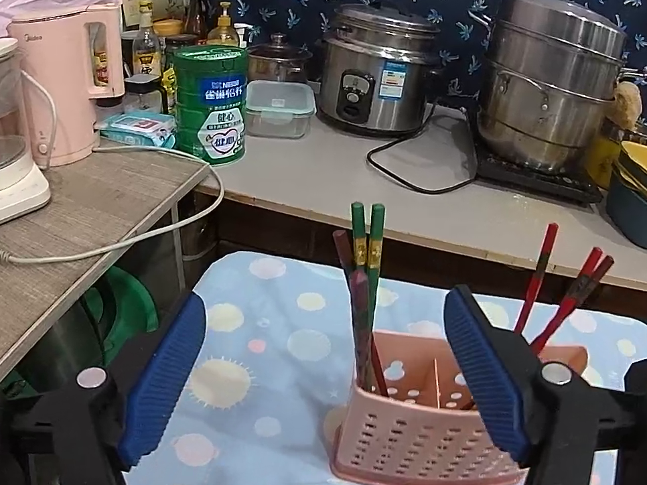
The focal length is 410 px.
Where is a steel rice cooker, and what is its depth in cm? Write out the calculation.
Location: (382, 60)
Edge pixels: (373, 134), (385, 7)
Size in pixels = √((385 − 373)² + (134 − 7)²) = 128 px
Actual size ≈ 26.7 cm
Depth = focal length × actual size / size in pixels = 410 × 26.7 / 128 = 85.5 cm
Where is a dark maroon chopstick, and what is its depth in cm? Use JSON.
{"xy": [550, 232], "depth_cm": 25.6}
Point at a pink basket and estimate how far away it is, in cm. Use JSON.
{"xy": [412, 438], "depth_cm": 24.4}
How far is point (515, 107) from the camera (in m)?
0.70
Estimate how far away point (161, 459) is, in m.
0.29
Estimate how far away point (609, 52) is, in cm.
59.1
